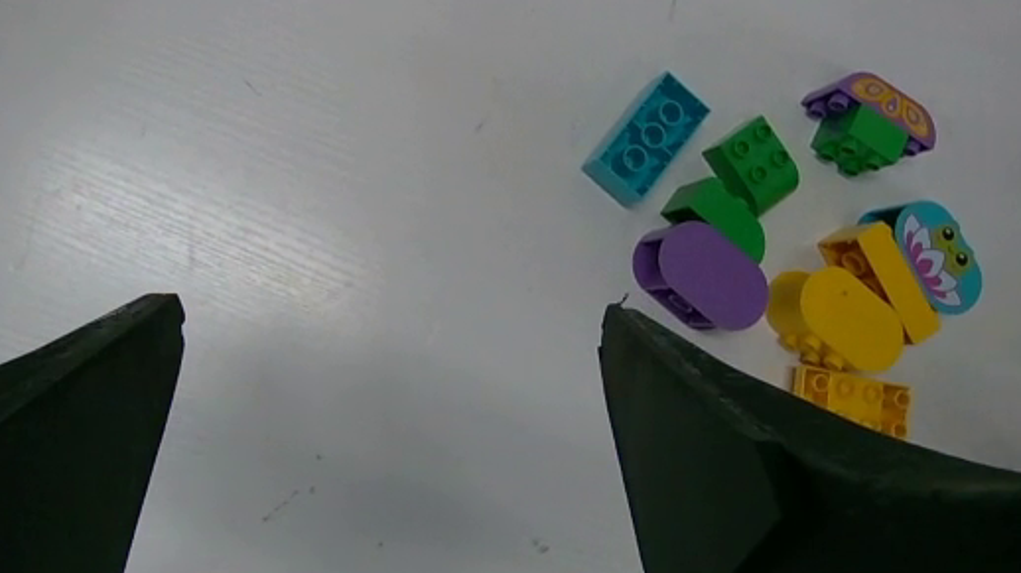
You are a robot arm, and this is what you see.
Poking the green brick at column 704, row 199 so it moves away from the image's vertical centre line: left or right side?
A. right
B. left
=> B
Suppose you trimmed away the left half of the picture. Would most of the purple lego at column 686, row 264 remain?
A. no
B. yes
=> B
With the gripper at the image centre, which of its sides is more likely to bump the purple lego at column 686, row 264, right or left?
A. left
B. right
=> B
